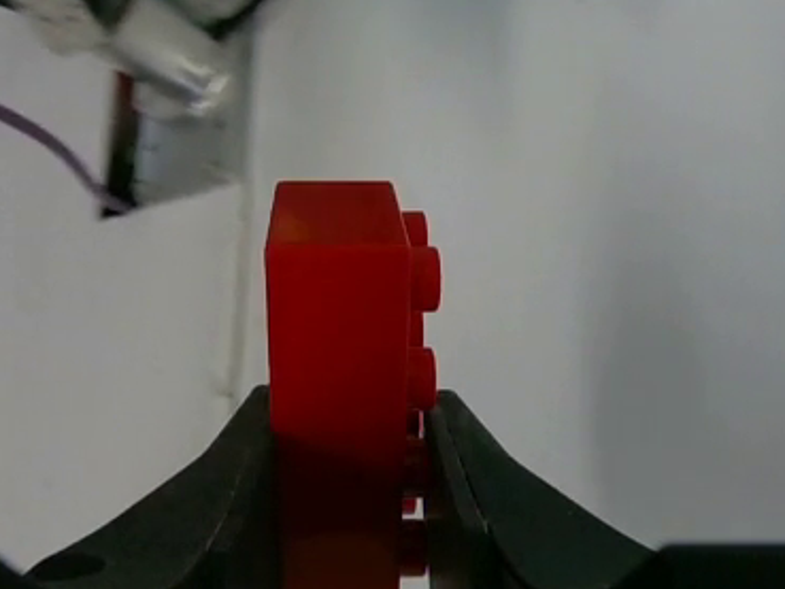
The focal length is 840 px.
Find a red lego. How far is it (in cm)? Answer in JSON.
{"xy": [352, 268], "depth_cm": 11.1}
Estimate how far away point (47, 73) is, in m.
0.647
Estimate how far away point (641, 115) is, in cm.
37.4
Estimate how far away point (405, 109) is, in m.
0.449
